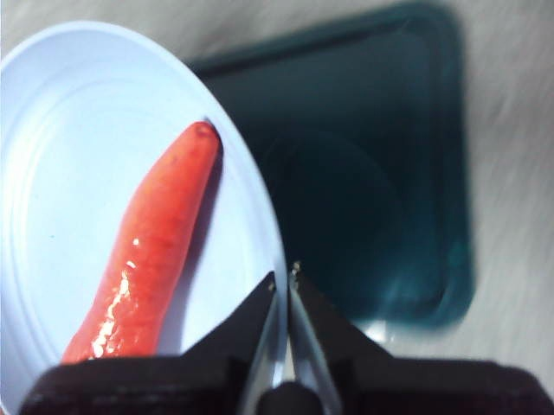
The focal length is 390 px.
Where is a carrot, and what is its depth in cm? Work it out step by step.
Position in the image: (122, 324)
Endpoints: (118, 235), (183, 263)
Size in pixels = sqrt((183 - 118)^2 + (263 - 235)^2) = 71 px
Actual size ≈ 2.9 cm
Distance = focal length * actual size / size in pixels = 390 * 2.9 / 71 = 15.9 cm
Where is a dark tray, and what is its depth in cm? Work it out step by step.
Position in the image: (344, 108)
Endpoints: (317, 28), (403, 322)
Size in pixels = sqrt((403 - 317)^2 + (322 - 28)^2) = 306 px
Actual size ≈ 16.6 cm
Distance = focal length * actual size / size in pixels = 390 * 16.6 / 306 = 21.2 cm
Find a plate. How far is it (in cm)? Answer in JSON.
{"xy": [97, 98], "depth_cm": 17.6}
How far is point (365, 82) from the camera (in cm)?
20.8
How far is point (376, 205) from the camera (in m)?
0.21
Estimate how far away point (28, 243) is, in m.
0.21
